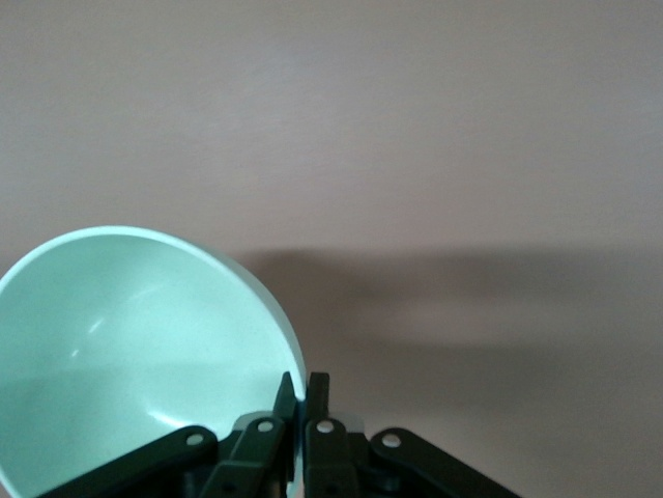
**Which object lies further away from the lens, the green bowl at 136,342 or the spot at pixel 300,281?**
The spot at pixel 300,281

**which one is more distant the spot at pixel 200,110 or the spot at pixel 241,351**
The spot at pixel 200,110

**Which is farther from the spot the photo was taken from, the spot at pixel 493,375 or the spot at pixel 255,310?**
The spot at pixel 493,375

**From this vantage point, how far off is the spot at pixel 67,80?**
Roughly 25.8 centimetres

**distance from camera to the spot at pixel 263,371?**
Roughly 18.0 centimetres

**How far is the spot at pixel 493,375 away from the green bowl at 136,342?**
Roughly 20.7 centimetres

